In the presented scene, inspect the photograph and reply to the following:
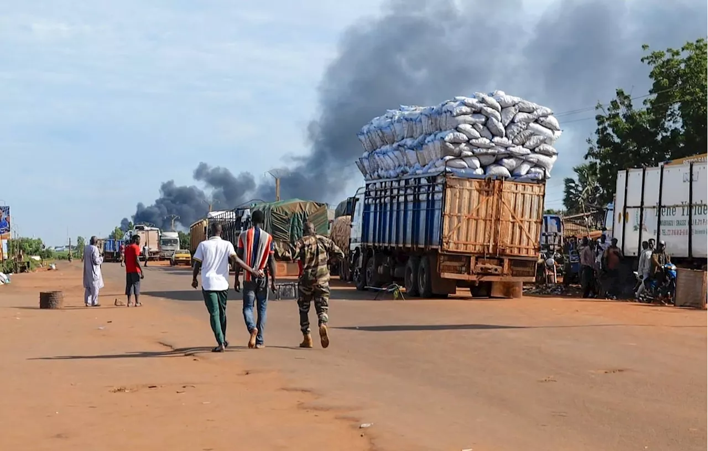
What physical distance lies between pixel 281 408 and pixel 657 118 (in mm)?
34920

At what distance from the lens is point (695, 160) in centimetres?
2598

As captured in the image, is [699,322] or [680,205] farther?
[680,205]

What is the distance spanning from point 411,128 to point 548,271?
26.6 feet

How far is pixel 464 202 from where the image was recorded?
21.5 m

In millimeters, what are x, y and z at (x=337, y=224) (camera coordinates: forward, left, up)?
(37031, 671, 44)

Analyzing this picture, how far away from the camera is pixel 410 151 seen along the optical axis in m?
24.6

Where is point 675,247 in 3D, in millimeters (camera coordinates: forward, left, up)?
(23547, -8137, -560)

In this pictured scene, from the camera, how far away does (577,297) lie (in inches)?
973

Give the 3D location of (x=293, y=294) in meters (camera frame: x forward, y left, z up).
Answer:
(22.91, 1.48, -1.69)

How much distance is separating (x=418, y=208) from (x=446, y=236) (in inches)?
63.8

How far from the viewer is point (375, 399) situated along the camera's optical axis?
27.8 ft

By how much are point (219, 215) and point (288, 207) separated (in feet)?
60.6

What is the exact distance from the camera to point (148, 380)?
9.70 meters

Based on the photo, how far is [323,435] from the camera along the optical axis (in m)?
6.93

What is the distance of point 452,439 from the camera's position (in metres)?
6.70

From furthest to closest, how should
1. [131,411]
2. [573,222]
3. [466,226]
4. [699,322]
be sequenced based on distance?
[573,222]
[466,226]
[699,322]
[131,411]

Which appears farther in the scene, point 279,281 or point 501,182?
point 279,281

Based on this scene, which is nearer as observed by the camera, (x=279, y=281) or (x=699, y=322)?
(x=699, y=322)

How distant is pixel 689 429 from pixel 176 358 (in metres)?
6.54

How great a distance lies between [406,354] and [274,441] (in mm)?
5216

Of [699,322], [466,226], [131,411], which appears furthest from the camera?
[466,226]

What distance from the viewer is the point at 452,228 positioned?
21.4 meters
